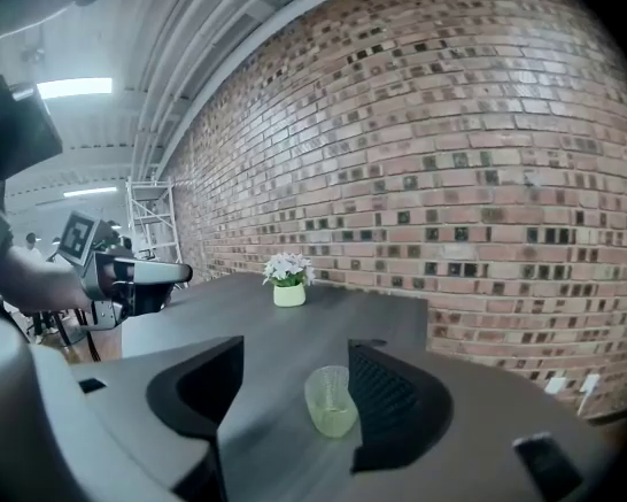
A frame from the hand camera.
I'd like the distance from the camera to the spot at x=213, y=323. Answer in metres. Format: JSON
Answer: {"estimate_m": 0.515}
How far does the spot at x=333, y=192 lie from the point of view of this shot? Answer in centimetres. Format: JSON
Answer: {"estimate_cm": 71.5}
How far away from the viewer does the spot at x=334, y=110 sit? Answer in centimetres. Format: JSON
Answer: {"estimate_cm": 62.7}
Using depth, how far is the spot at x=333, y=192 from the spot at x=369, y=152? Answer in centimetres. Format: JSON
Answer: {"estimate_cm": 21.3}
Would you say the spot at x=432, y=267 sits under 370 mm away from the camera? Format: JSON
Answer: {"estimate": false}
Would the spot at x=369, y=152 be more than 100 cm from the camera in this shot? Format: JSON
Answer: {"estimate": false}
